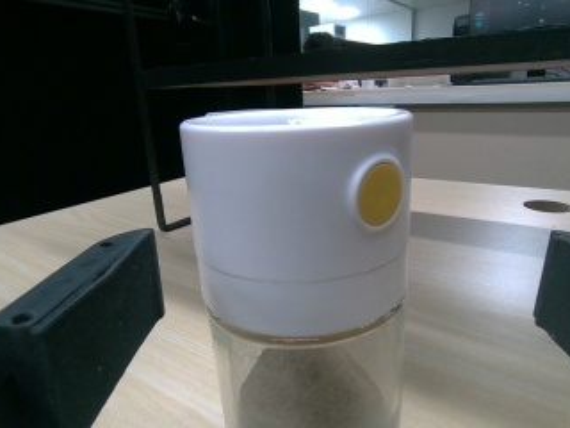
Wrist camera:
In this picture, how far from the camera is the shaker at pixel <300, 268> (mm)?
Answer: 89 millimetres
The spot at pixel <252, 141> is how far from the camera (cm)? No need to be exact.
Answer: 8 centimetres
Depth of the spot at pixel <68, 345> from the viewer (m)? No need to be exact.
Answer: 0.07 metres
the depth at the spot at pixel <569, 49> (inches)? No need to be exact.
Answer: 9 inches
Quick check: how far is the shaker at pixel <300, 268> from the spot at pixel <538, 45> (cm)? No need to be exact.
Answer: 26 centimetres
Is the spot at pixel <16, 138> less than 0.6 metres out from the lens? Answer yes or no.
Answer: no
